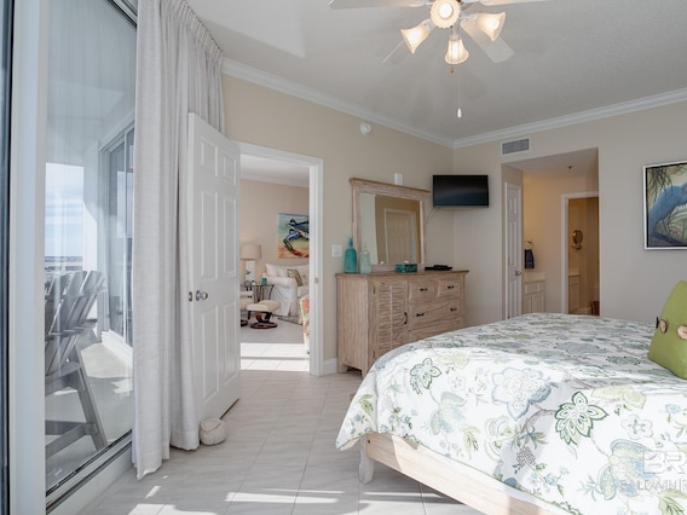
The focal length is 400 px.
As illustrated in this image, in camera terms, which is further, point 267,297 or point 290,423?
point 267,297

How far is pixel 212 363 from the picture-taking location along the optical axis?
8.94ft

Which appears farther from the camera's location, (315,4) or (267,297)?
(267,297)

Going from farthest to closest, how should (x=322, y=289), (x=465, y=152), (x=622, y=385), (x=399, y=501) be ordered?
(x=465, y=152)
(x=322, y=289)
(x=399, y=501)
(x=622, y=385)

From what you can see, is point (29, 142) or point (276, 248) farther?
point (276, 248)

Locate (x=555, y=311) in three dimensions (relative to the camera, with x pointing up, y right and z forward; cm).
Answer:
(-87, 342, 629)

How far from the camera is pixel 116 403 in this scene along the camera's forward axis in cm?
220

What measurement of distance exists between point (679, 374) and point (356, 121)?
3.51m

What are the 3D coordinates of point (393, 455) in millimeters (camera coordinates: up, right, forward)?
(-910, 232, 1817)

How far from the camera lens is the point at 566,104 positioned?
156 inches

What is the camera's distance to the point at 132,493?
194 cm

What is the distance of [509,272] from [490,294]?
0.39 meters

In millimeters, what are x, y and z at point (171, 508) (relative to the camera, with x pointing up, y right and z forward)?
(-1136, -779, 1819)

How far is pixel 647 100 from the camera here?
12.4 ft

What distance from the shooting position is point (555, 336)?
2.08 metres

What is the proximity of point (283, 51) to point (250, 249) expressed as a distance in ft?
15.6

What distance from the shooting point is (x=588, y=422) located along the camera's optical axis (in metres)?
1.22

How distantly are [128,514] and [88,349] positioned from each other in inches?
30.3

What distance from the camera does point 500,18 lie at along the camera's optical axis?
1.99 metres

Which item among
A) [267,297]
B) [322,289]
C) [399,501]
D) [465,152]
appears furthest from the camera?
[267,297]

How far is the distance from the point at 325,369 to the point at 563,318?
7.07 feet

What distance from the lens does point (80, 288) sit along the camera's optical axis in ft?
6.26

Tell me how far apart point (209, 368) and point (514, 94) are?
140 inches
